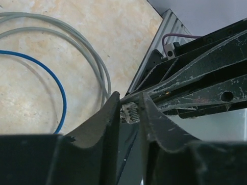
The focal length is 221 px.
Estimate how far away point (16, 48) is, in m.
0.386
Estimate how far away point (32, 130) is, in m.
0.359
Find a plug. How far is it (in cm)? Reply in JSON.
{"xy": [130, 111], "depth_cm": 15.8}
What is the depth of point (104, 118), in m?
0.097
